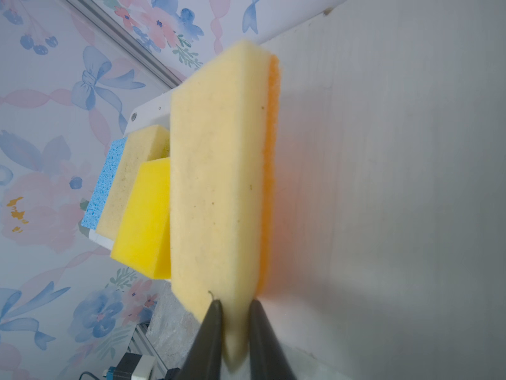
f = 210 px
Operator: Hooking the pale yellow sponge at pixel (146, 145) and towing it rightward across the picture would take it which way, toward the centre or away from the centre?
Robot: toward the centre
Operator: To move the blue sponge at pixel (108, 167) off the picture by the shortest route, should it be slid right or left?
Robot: left
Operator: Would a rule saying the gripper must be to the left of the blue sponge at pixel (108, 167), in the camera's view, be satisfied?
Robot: no
